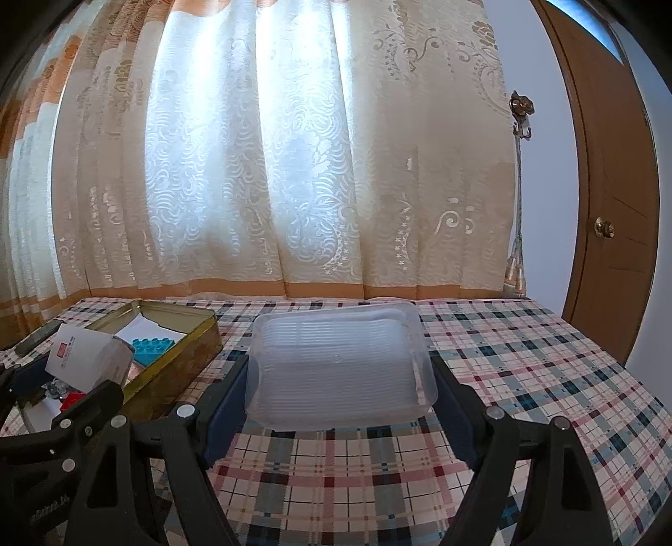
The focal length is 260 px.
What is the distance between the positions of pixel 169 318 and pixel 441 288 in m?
0.49

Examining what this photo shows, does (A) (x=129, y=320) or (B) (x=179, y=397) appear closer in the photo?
(B) (x=179, y=397)

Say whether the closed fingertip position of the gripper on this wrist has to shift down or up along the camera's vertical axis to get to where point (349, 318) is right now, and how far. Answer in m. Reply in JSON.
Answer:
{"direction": "up", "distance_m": 0.023}

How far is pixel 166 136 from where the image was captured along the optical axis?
0.36 meters

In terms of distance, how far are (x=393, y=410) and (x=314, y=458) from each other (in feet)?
0.41

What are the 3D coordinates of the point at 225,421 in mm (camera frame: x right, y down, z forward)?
(-39, 45, 75)

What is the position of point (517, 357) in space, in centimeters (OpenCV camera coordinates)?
(24.2, 9.3, 28.2)

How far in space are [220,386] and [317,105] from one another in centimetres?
42.5

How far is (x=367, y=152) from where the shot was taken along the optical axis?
394 millimetres

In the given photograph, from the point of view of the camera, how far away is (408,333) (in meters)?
0.11

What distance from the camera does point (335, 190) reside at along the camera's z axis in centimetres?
40.5

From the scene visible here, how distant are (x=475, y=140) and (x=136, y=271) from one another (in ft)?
2.48

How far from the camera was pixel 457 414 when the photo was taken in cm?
7.4

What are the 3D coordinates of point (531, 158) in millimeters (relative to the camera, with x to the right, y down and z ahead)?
(455, -310, 423)

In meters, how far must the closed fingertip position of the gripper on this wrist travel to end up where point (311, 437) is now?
0.11

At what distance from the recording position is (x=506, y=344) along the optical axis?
317mm

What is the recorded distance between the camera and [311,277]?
47.7 centimetres

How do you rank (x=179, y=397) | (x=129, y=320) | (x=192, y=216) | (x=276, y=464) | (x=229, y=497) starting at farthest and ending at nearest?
1. (x=192, y=216)
2. (x=129, y=320)
3. (x=179, y=397)
4. (x=276, y=464)
5. (x=229, y=497)

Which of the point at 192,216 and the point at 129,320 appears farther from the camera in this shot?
the point at 192,216

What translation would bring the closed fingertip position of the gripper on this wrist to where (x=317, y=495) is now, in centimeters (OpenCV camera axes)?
(-1.6, 10.8, 0.9)

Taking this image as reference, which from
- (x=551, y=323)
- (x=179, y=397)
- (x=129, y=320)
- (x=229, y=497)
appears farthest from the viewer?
(x=551, y=323)

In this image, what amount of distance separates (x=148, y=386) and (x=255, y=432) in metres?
0.11

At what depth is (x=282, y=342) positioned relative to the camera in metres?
0.11

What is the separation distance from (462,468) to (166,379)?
281 millimetres

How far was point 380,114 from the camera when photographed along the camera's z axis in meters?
0.36

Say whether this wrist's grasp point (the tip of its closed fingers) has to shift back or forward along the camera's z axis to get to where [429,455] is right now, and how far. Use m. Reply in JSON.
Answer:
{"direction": "forward", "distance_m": 0.038}
